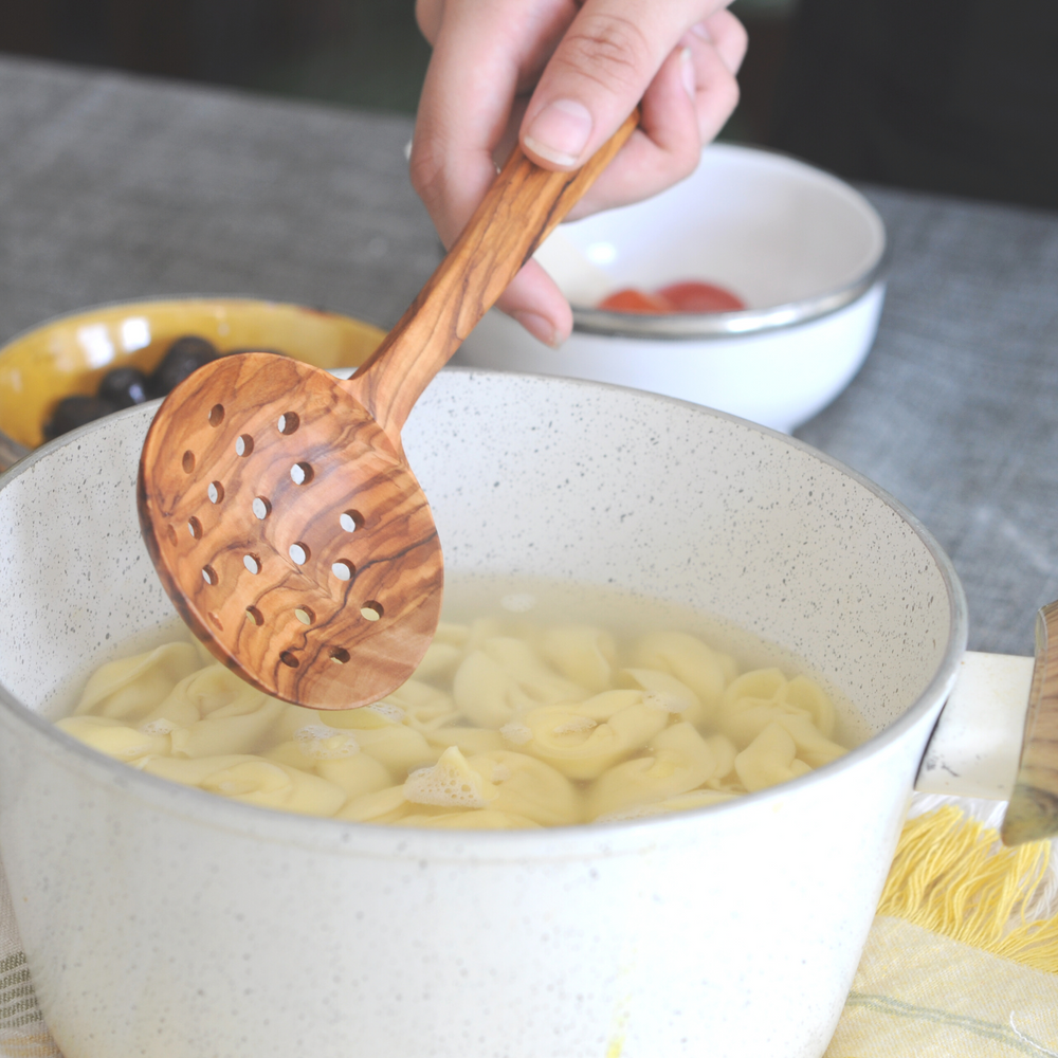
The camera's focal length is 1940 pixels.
Q: the depth at the black olive located at (77, 414) in inches?
A: 21.4 inches
Q: So is the cherry tomato located at (699, 297) further from the camera than 11 inches, would you say?
A: yes
Q: Depth to the wooden slotted spoon located at (327, 478), please. (Unit: inches)
A: 15.7 inches
Q: How far back from the lens is the spoon handle located at (472, 279) in inches?
A: 16.4 inches
Q: Tell me the distance from the viewpoint to the surface at (195, 712). (Unit: inches)
A: 16.2 inches
Q: How far does the camera sit from the surface at (255, 252) in inches?
A: 26.4 inches
